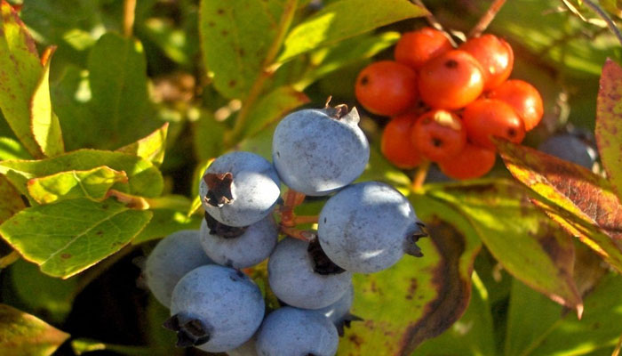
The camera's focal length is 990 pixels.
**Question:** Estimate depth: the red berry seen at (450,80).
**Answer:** approx. 109 mm

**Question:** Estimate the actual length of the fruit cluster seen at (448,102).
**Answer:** approx. 22 mm

